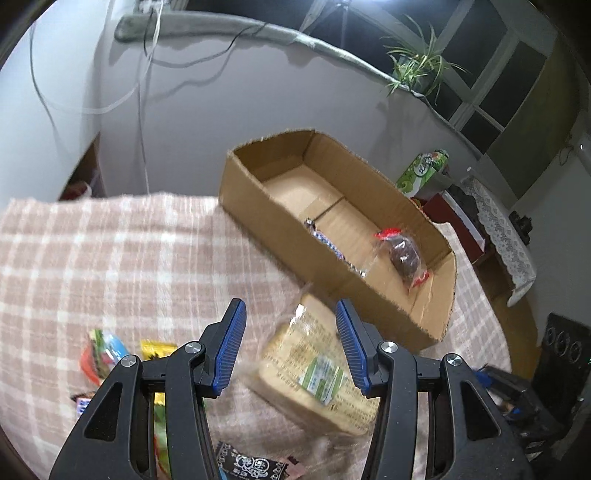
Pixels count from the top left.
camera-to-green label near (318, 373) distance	13.8cm
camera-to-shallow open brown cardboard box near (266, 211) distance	18.3cm
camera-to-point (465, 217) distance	78.4cm
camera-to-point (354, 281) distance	16.6cm
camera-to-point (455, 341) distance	24.2cm
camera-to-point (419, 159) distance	79.0cm
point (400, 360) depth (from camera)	6.6cm
